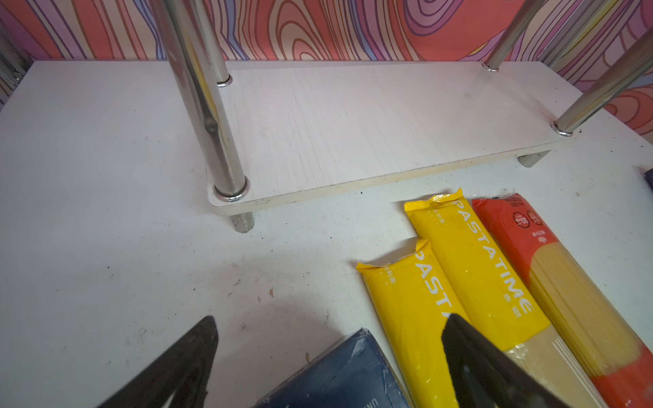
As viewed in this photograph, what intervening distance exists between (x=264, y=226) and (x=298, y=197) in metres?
0.068

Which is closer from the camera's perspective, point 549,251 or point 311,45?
point 549,251

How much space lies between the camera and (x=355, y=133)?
0.884 ft

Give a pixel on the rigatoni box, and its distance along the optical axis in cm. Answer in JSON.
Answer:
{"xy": [346, 374], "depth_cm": 13.7}

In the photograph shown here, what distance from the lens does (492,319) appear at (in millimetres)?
219

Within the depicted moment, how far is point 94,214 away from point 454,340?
1.109ft

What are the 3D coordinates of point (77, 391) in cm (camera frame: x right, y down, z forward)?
(-18.9, 13.5, 17.2)

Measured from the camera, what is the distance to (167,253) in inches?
9.16

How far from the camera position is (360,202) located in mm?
299

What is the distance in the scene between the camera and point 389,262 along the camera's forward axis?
23.7cm

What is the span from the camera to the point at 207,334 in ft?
0.291

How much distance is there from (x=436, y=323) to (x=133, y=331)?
0.864ft

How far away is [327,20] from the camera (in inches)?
18.11

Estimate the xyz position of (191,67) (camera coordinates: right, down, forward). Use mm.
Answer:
(-72, -65, 119)

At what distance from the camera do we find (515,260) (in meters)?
0.263

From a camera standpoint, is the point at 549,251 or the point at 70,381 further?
the point at 549,251

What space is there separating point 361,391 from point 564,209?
406 millimetres
